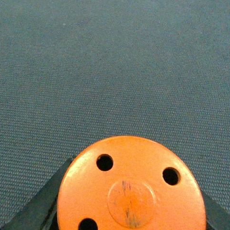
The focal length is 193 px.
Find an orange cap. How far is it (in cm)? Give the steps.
Location: (129, 189)
Endpoints: (62, 182), (196, 182)
Span in pixels = 196 - 62 = 134 px
Real span: about 4.8 cm
Distance = focal length * real span / span in pixels = 193 * 4.8 / 134 = 6.9 cm
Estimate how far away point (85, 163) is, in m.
0.070
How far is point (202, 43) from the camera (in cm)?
22.9
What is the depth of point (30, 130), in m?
0.159
